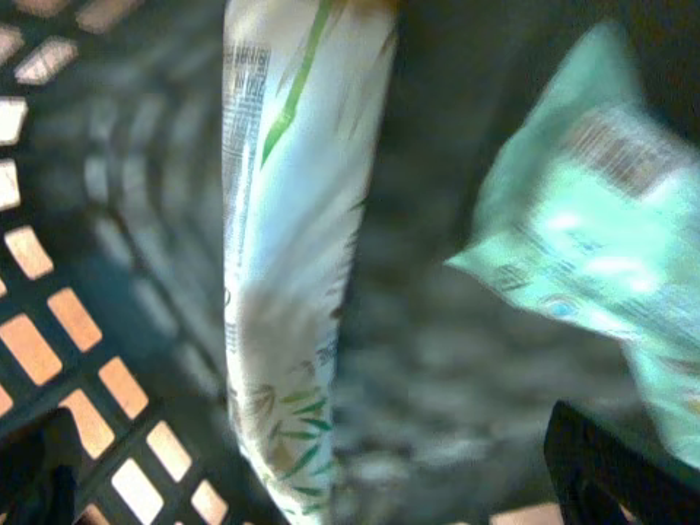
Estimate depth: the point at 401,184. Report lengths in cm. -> 17.3
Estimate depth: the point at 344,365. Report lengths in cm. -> 20.4
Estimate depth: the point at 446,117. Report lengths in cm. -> 16.3
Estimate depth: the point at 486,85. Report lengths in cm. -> 15.8
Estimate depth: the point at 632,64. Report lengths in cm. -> 15.0
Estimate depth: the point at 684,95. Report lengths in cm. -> 15.1
